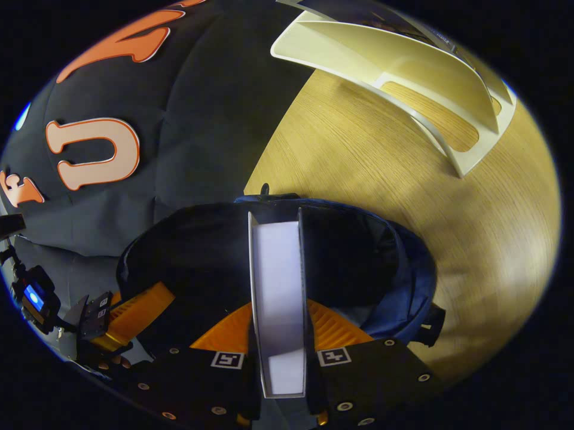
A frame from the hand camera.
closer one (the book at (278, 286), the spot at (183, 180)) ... The book at (278, 286)
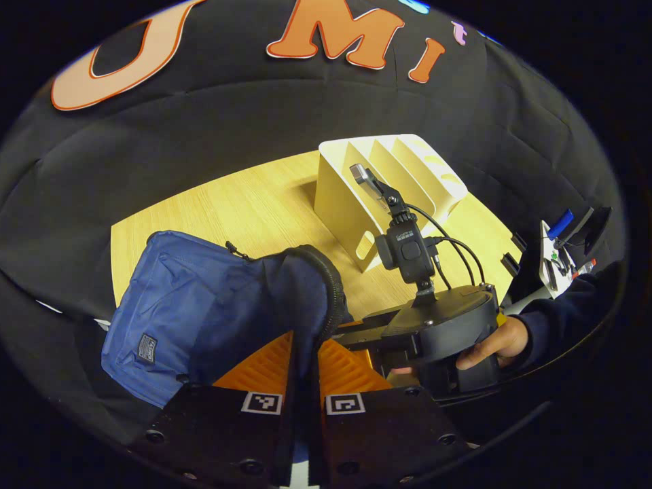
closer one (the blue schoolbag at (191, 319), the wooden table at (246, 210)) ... The blue schoolbag
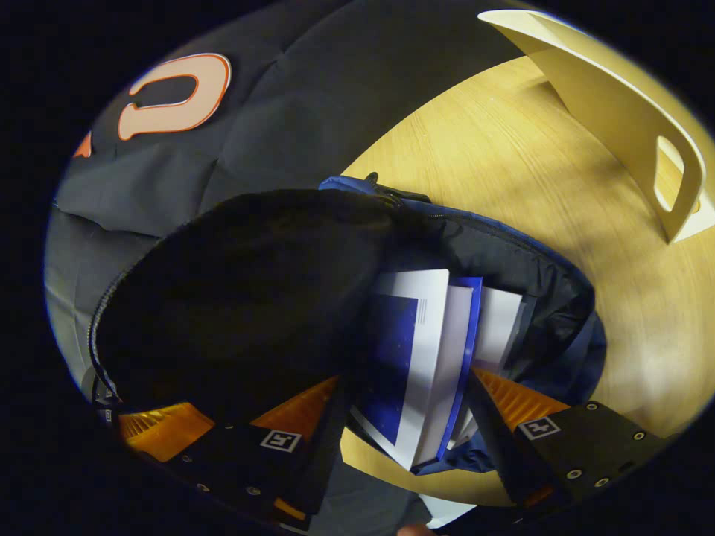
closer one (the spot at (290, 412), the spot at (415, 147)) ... The spot at (290, 412)
